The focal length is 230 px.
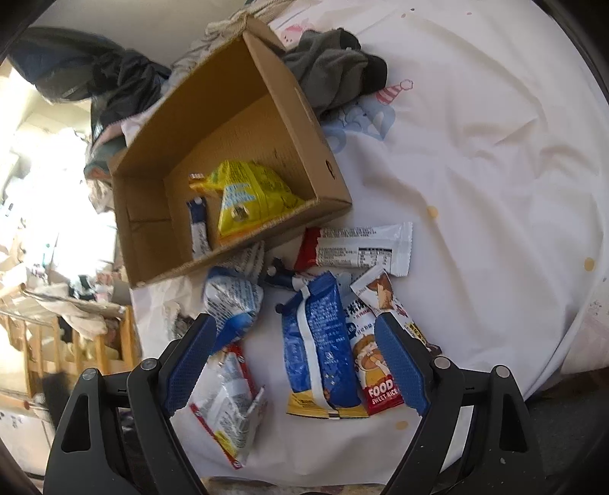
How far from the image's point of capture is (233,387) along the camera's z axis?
0.602 feet

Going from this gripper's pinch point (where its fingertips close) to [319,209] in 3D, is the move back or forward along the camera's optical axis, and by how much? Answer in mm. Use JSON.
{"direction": "forward", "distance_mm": 39}

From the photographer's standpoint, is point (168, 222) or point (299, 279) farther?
point (168, 222)

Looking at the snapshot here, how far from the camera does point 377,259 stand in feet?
0.575

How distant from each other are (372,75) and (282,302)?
0.273 meters

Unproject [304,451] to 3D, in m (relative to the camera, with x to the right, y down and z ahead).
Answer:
(0.010, 0.190, 0.166)

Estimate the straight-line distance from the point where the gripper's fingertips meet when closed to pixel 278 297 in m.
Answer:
0.106

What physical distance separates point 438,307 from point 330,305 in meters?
0.083

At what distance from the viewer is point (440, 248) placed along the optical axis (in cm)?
15.5

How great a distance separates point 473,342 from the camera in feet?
0.415

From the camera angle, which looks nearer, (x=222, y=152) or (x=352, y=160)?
(x=352, y=160)

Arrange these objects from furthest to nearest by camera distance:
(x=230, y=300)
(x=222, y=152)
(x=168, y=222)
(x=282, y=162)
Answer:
(x=168, y=222)
(x=222, y=152)
(x=282, y=162)
(x=230, y=300)

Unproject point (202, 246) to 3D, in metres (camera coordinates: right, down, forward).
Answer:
(-0.126, -0.010, 0.303)

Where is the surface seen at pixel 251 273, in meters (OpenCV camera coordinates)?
(-0.045, 0.021, 0.238)

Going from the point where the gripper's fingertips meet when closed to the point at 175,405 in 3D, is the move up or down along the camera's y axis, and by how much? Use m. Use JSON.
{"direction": "down", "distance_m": 0.017}

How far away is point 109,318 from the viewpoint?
1206 millimetres

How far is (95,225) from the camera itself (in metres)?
2.017

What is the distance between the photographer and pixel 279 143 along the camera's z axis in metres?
0.245

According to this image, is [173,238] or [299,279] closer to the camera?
[299,279]

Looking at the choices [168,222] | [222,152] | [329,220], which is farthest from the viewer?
[168,222]

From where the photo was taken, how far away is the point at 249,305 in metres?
0.193

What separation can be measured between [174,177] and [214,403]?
12.96 inches

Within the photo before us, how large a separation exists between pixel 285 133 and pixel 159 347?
0.389m

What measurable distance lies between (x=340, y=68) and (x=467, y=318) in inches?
10.93

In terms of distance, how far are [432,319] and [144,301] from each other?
0.504 metres

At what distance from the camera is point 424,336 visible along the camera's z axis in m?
0.148

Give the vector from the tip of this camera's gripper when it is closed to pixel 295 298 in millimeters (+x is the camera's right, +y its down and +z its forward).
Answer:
(0, 3, 74)
